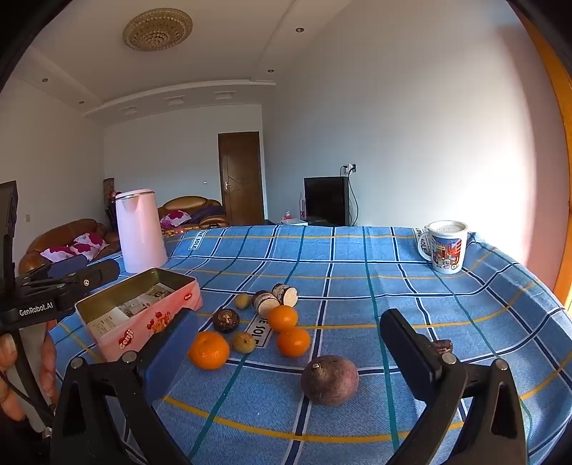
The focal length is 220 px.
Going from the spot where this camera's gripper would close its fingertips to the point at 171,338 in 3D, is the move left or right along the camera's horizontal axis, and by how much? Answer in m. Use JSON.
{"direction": "left", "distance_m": 0.049}

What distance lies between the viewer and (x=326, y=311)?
0.306m

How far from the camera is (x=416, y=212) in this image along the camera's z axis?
121.5cm

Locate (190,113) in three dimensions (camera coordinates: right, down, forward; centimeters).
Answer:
(-201.0, -271.4, 357.6)

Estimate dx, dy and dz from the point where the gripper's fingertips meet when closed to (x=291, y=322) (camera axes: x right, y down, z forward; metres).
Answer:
(0.003, 0.058, 0.136)

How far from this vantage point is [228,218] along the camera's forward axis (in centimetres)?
449.6

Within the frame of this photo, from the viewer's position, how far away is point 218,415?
0.146 m

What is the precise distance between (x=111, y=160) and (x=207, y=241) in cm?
459.4

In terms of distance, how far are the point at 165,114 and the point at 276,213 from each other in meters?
3.167

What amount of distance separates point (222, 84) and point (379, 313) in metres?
4.070

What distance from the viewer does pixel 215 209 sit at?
3695 mm

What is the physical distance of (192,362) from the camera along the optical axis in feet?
0.687

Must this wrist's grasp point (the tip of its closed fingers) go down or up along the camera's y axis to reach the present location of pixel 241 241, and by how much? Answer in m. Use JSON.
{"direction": "up", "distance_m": 0.050}

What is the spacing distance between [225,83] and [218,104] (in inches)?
35.88

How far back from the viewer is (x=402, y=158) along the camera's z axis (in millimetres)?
1220

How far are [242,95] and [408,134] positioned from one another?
363.5 centimetres

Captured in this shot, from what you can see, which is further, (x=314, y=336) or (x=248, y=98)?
(x=248, y=98)

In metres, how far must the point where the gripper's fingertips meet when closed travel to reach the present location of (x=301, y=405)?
0.112

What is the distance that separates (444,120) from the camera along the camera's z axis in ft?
2.726

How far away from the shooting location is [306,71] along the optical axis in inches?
82.03

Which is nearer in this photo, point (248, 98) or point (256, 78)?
point (256, 78)

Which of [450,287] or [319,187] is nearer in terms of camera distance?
[450,287]

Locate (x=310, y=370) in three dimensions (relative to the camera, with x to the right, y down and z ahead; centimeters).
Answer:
(1.8, 10.2, 16.0)

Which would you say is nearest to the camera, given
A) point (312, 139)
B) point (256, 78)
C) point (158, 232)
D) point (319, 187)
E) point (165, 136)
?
point (158, 232)

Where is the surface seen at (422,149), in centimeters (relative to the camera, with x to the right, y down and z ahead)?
(80.5, -58.4, 105.0)

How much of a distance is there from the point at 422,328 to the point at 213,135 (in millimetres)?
4696

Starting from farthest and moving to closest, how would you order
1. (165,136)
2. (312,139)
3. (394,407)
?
(165,136) > (312,139) > (394,407)
